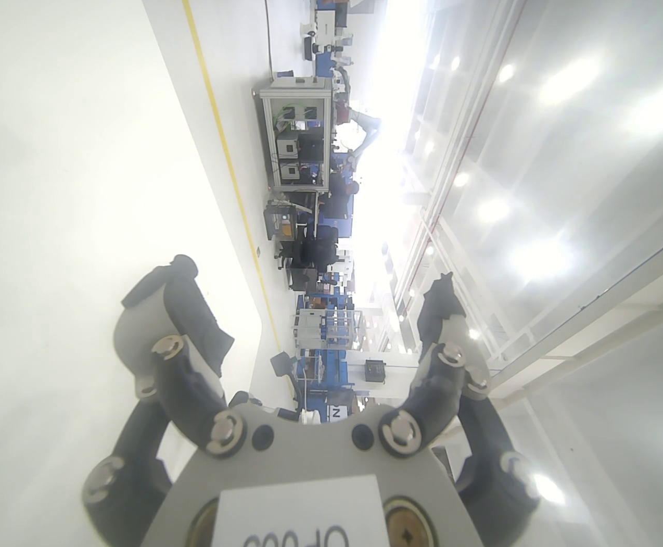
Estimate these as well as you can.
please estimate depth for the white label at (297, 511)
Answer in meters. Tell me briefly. 0.06 m, roughly.
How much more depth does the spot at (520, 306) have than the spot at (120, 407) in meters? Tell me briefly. 3.85 m more distance.
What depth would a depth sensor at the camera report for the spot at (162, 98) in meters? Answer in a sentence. The depth is 0.35 m.
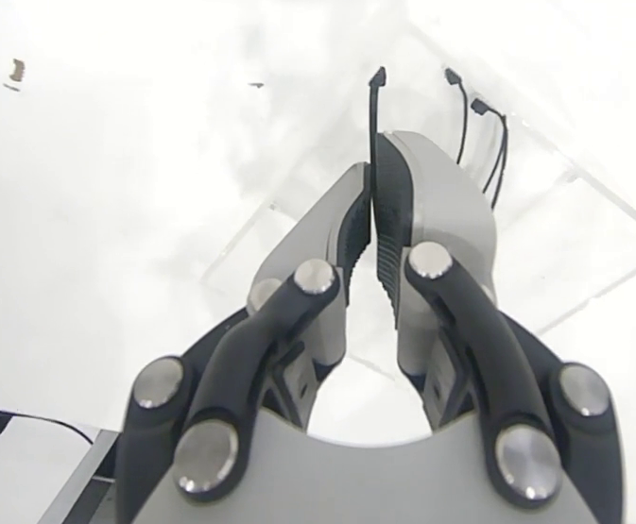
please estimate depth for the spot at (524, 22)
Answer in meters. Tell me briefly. 0.10 m, roughly.
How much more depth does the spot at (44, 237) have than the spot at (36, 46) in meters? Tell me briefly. 0.06 m more distance.
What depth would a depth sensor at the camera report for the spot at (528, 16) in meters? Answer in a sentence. The depth is 0.10 m.
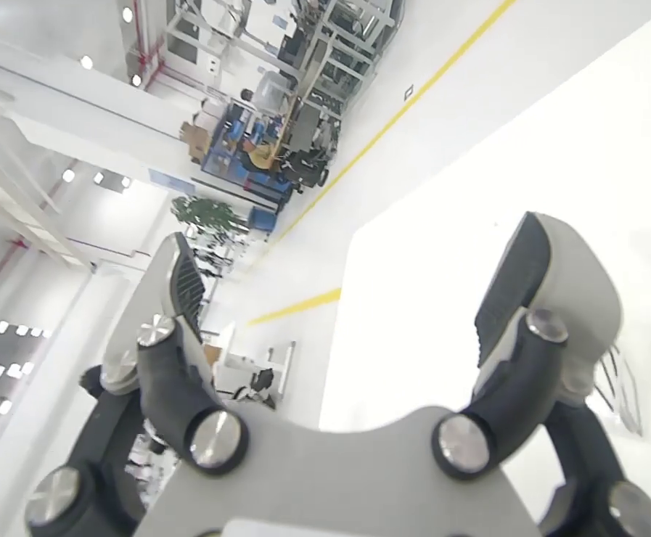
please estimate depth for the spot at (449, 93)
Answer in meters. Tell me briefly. 1.97 m, roughly.
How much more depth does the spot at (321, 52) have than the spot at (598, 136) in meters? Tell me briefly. 3.24 m more distance.
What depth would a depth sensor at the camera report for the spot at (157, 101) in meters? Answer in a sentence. The depth is 4.80 m.
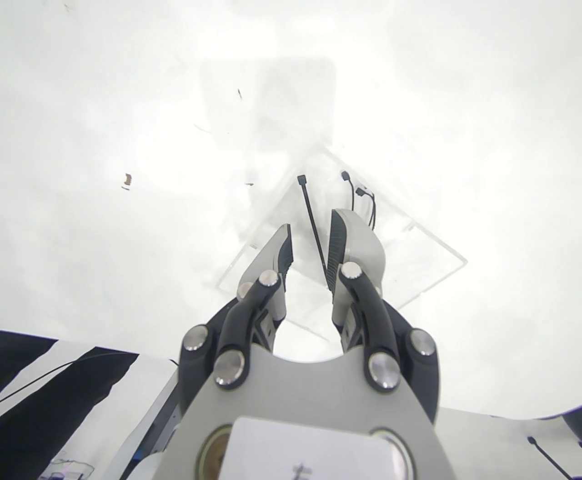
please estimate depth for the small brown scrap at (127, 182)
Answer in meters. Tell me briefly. 0.13 m, roughly.
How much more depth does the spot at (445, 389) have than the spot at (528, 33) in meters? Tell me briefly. 0.16 m more distance.
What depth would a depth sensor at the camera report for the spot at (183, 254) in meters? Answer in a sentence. The depth is 0.16 m.
